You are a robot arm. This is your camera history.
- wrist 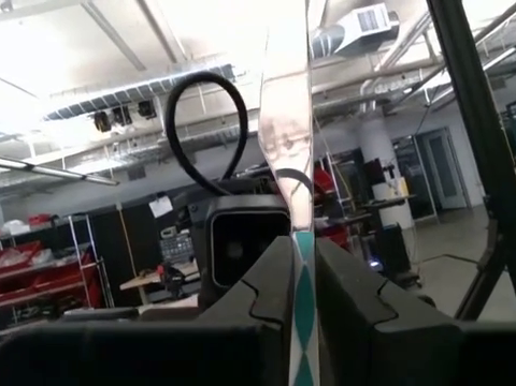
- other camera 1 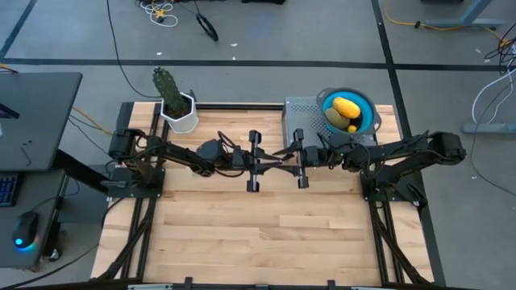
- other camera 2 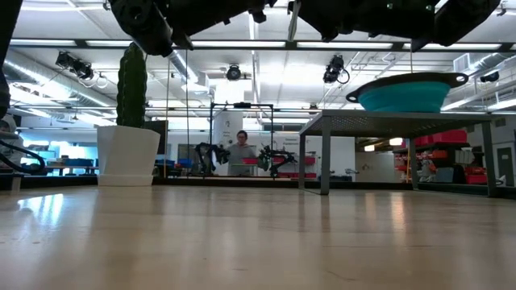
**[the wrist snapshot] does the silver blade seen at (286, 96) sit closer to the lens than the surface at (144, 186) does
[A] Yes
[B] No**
[A]

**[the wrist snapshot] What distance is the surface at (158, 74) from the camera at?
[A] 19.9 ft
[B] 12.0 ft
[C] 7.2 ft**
[B]

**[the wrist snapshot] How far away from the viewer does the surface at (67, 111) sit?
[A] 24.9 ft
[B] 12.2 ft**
[B]

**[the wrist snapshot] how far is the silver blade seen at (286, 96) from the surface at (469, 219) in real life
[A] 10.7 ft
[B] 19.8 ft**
[B]

